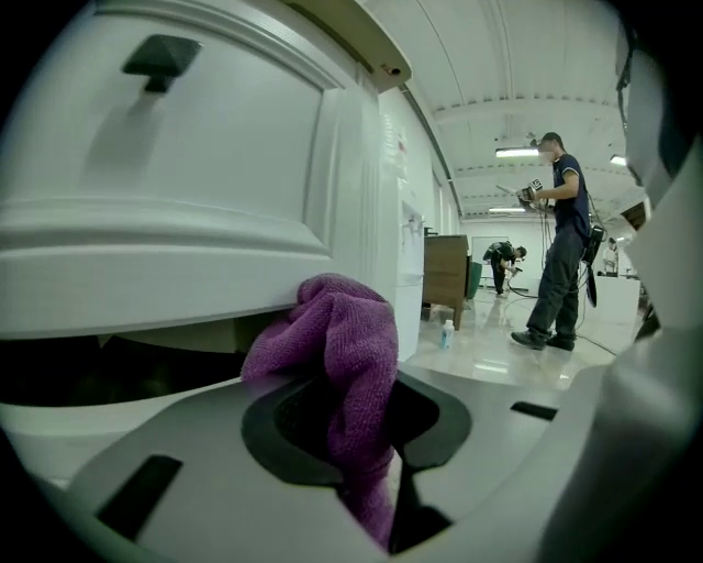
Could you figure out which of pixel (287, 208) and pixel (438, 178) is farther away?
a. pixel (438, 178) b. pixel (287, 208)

a.

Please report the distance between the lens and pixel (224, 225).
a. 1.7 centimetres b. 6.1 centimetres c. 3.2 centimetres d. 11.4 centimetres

b.

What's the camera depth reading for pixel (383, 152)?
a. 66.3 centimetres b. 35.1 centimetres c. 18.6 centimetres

a.

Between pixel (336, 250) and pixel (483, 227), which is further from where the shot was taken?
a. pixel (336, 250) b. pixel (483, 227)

b.

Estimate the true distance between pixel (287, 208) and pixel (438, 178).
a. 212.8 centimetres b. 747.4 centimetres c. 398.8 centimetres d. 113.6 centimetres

c.

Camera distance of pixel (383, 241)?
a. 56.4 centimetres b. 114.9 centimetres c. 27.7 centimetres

a.

